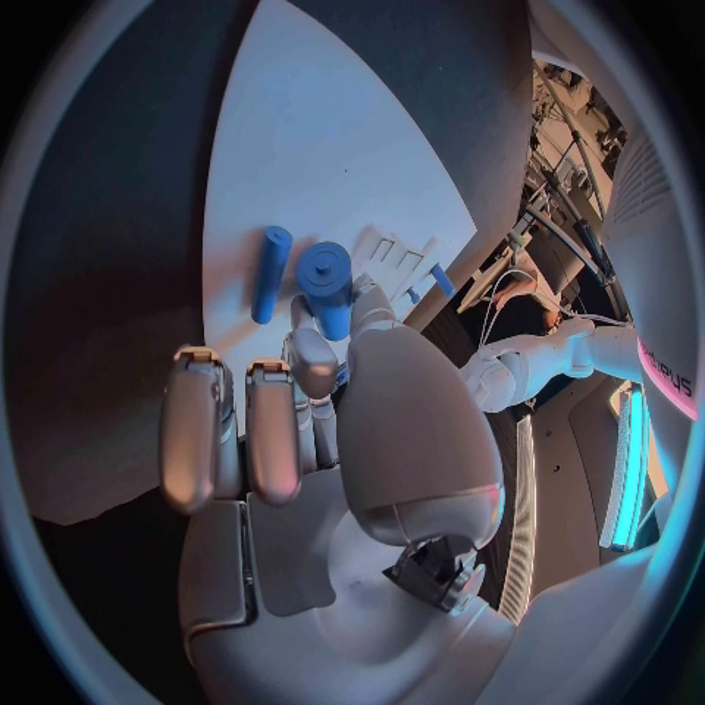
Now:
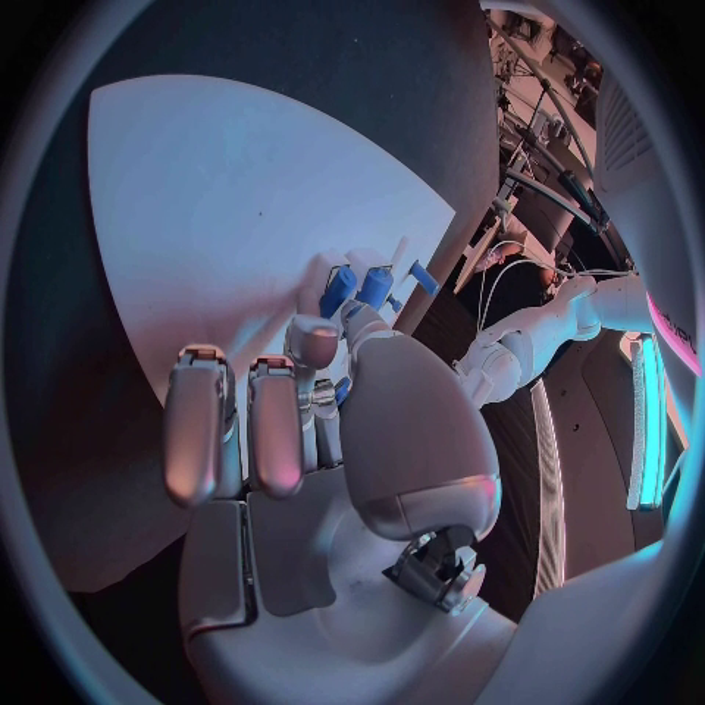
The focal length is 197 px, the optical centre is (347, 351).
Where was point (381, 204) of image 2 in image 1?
[424, 201]
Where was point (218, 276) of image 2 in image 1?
[297, 207]
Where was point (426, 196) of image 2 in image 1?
[457, 207]
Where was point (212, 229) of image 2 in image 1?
[308, 164]
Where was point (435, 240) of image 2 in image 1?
[455, 250]
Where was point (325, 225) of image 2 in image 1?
[382, 201]
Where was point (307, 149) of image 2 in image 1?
[389, 135]
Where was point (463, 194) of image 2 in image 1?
[485, 216]
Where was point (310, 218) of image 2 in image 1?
[375, 190]
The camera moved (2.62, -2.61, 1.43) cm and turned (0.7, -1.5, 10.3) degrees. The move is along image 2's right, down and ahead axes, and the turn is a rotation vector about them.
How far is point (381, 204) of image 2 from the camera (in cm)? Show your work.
Same point in image 1: (424, 201)
Lens distortion: too large to triangulate
Estimated depth ≈ 13.4 cm
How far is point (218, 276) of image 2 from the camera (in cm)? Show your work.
Same point in image 1: (297, 207)
Lens distortion: too large to triangulate
Estimated depth ≈ 7.8 cm
